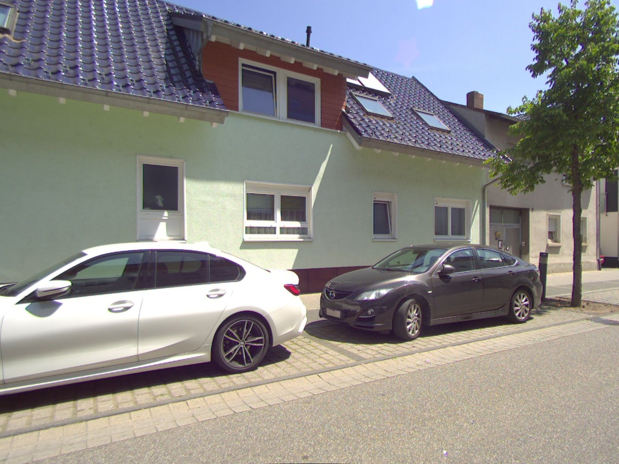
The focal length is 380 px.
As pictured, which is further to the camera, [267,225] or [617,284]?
[617,284]

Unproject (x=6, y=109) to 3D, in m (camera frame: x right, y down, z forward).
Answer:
(-5.53, -2.15, 6.99)

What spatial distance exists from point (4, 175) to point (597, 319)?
11218mm

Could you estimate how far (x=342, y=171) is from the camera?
11.0 m

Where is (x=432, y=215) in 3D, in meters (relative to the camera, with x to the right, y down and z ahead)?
(4.40, -0.56, 13.57)

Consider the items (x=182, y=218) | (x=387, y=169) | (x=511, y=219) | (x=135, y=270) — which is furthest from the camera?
(x=511, y=219)

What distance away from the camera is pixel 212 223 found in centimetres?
901

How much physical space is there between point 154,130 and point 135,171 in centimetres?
95

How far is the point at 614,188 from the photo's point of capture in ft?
70.3

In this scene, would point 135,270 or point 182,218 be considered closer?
point 135,270

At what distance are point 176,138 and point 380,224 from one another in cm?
659

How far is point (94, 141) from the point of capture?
7.74m

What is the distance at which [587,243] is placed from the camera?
19.3 meters

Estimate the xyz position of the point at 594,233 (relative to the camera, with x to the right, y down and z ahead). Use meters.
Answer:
(14.70, 0.07, 19.58)

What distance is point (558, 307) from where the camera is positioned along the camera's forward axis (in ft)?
26.6

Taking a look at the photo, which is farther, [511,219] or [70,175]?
[511,219]

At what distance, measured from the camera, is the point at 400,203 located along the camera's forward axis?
12.3 metres

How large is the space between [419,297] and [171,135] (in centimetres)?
625

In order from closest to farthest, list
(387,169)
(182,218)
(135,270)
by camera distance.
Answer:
(135,270), (182,218), (387,169)

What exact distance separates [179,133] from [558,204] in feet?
56.4

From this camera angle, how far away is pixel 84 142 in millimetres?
7661

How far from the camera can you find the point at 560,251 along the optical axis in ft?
58.5

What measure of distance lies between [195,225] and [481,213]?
1073 cm
